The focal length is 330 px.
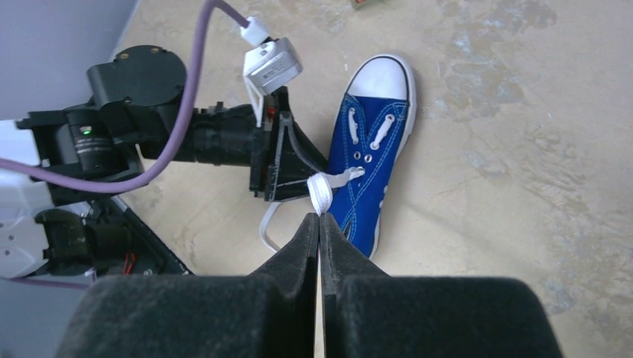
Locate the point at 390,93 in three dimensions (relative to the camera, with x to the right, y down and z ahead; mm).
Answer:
(73, -98, 350)

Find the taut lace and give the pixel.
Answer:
(322, 192)

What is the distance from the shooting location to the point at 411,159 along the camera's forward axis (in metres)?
0.38

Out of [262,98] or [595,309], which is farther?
[595,309]

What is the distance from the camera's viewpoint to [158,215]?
53.3 centimetres

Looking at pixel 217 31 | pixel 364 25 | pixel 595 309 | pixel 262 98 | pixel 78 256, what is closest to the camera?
pixel 262 98

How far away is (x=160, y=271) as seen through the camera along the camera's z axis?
51.6 cm

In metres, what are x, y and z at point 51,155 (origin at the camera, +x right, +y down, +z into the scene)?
(-0.221, -0.024, 0.261)

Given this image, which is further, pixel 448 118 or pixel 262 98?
pixel 448 118

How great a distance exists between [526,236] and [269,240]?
30.9 centimetres

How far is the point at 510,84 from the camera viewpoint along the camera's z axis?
34.3 centimetres

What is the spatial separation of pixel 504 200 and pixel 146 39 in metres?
0.61

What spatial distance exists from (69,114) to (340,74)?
0.29 m

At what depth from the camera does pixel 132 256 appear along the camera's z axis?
533 mm

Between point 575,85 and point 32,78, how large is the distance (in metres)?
0.81

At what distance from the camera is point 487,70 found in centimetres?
35.2

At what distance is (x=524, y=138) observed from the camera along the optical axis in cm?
33.6

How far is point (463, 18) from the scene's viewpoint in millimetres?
363
